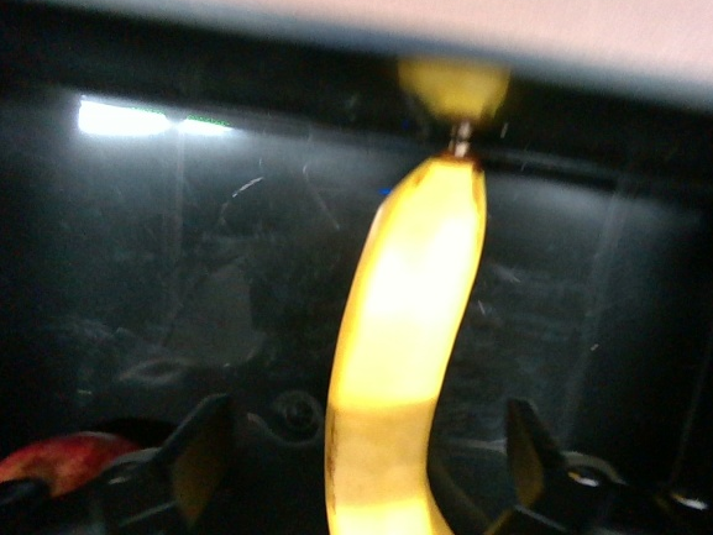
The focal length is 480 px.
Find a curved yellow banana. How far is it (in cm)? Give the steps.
Position in the image: (421, 253)
Endpoints: (338, 339), (450, 352)
Size in pixels = √((450 − 338)² + (352 − 339)²) = 113 px
Physical size ≈ 3.3 cm
Depth = focal length × physical size / size in pixels = 480 × 3.3 / 113 = 14.0 cm
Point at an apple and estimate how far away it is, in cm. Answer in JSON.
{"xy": [64, 461], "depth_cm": 15.3}
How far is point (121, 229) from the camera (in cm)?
17.4
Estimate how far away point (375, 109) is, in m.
0.15
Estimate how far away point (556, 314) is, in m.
0.18
